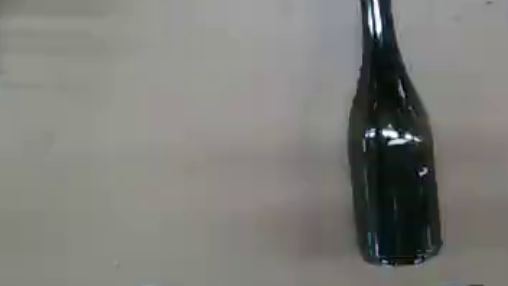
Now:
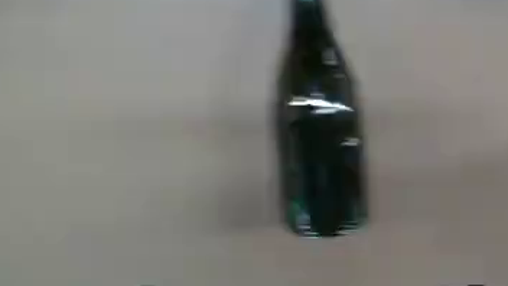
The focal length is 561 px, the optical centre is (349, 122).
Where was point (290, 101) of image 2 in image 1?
[364, 133]
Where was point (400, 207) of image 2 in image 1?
[473, 238]
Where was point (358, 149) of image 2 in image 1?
[428, 178]
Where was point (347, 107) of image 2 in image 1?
[415, 138]
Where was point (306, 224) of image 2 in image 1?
[376, 252]
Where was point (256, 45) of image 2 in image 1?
[330, 79]
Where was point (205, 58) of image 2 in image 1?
[283, 92]
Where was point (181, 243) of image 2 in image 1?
[259, 269]
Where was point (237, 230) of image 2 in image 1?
[312, 257]
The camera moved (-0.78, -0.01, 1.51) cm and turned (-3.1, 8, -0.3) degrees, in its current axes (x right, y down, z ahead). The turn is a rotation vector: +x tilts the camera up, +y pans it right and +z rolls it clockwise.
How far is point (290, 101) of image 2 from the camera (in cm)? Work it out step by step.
Same point in image 1: (364, 133)
Lens distortion: small
Corrected for the turn = (364, 133) rotated by (3.1, -8, 0.3) degrees = (285, 102)
Disparity in x = 285 - 290 = -5 px, too small to triangulate
Depth by eye ≈ 51.8 cm
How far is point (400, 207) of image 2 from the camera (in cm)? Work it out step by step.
Same point in image 1: (473, 238)
Lens distortion: small
Corrected for the turn = (473, 238) rotated by (3.1, -8, 0.3) degrees = (391, 205)
Disparity in x = 391 - 400 = -9 px, too small to triangulate
Depth by eye ≈ 62.4 cm
